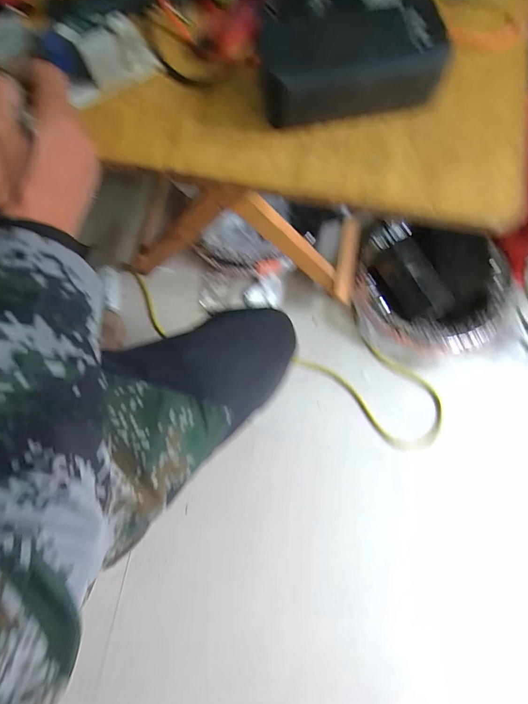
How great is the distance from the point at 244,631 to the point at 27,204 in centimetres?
82.7

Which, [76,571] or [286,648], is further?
[286,648]

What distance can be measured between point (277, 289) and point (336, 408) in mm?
306

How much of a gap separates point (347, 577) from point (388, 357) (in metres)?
0.46

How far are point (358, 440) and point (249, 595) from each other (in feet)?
1.25

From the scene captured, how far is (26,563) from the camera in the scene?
0.22 m

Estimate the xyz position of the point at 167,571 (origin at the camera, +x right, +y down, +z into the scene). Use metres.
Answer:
(-0.196, 0.447, 0.794)

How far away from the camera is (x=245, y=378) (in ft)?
1.64

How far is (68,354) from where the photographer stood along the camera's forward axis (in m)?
0.28

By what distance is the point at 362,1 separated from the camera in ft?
1.04

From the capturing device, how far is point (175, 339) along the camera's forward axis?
0.52 meters

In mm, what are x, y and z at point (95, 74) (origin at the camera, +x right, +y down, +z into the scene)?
(-156, -261, 345)

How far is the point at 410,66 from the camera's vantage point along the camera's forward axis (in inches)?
11.98

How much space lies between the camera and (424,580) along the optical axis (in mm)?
737

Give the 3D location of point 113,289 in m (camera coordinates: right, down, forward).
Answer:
(-0.321, -0.137, 0.806)

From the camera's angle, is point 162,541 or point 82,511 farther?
point 162,541

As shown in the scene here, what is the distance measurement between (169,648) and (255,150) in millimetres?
893

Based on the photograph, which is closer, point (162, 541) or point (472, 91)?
point (472, 91)

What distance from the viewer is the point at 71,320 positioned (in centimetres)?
28.3

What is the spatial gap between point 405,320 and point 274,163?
56.0 centimetres

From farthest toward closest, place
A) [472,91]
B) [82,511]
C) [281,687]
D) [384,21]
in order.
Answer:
1. [281,687]
2. [472,91]
3. [384,21]
4. [82,511]

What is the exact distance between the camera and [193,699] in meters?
0.75

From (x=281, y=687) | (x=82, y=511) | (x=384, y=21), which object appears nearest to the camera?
(x=82, y=511)
